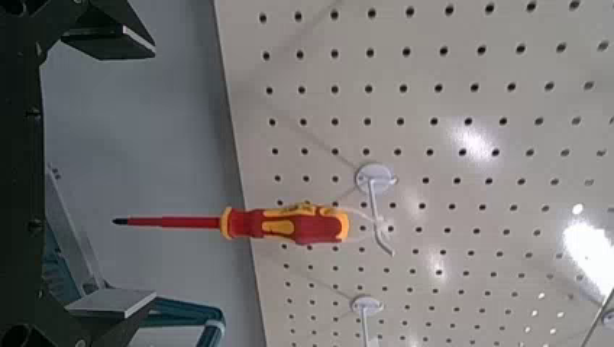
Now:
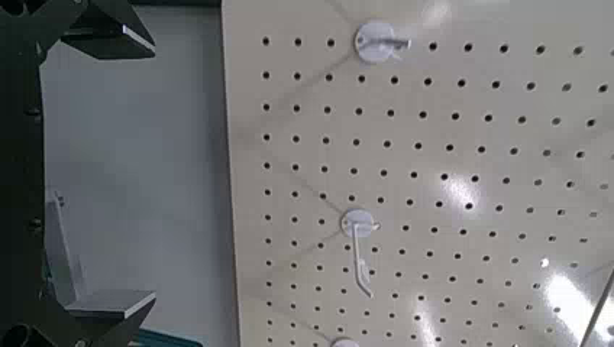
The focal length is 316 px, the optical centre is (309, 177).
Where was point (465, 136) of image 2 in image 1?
[493, 73]
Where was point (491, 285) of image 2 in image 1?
[518, 235]
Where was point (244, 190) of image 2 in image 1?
[249, 150]
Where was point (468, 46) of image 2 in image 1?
out of view
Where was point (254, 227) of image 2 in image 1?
[263, 190]
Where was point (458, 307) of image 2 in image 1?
[482, 259]
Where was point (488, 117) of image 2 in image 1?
[521, 48]
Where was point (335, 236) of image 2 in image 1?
[350, 193]
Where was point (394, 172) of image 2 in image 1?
[412, 121]
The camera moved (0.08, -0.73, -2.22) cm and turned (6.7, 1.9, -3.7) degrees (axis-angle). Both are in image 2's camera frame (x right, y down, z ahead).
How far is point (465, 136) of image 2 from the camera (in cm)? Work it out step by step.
In image 1: (493, 73)
Lens distortion: small
Without the rotation = (493, 73) rotated by (-6.7, -1.9, 3.7) degrees = (479, 125)
Shift in x = 479 − 465 = 14 px
Pixels from centre = 479 − 309 = 170 px
Depth = (focal length × move right − pixels from centre × move ahead) ÷ shift = (316 × 0.08 − 170 × (-2.22)) ÷ 14 = (25.28 − (-377.4)) ÷ 14 = 402.68 ÷ 14 = 28.8 cm
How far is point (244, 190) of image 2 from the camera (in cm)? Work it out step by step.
In image 1: (249, 150)
Lens distortion: small
Without the rotation = (249, 150) rotated by (-6.7, -1.9, 3.7) degrees = (239, 183)
Shift in y = 183 − 190 = -7 px, too small to triangulate
Depth ≈ 32.7 cm
